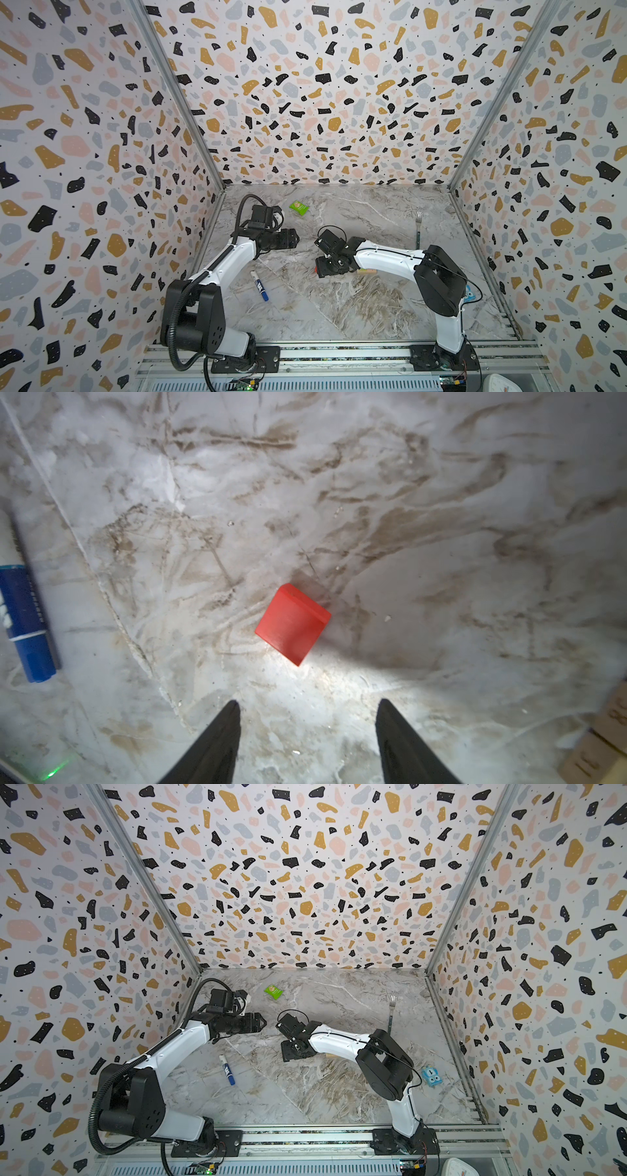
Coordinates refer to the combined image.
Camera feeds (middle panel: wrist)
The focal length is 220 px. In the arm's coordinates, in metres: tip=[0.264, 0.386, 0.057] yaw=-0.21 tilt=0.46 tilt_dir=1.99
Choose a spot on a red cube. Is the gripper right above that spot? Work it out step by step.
Red cube: at (293, 625)
Spot straight below the gripper: (323, 671)
Gap right in the image ≈ -0.012 m
Gap up in the image ≈ 0.029 m
Image right, in the arm's axes = (cos(yaw), sin(yaw)) = (cos(-0.21), sin(-0.21)) = (0.978, -0.208)
Image up, in the arm's axes = (-sin(yaw), cos(yaw)) = (0.208, 0.978)
Move = gap right * image right + gap up * image up = -0.012 * (0.978, -0.208) + 0.029 * (0.208, 0.978) = (-0.006, 0.031) m
Target = tip + move = (0.264, 0.386) + (-0.006, 0.031) = (0.258, 0.417) m
Length of the move = sqrt((-0.006)^2 + 0.031^2) = 0.032 m
Lined up (within 0.02 m)? 0.032 >= 0.02, so no
